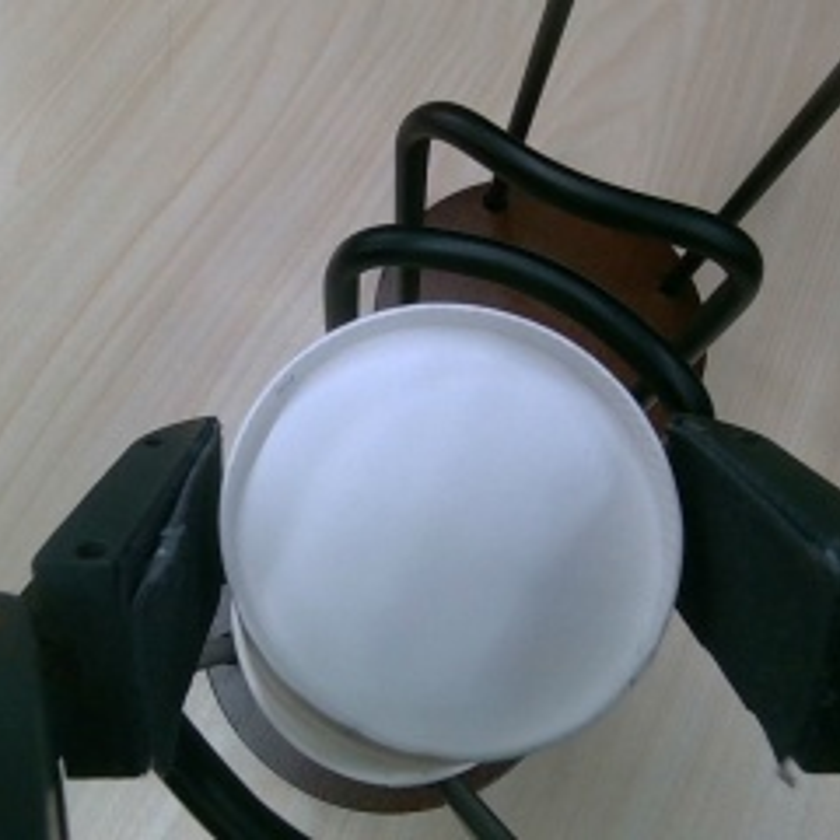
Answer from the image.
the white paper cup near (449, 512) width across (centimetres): 4.8
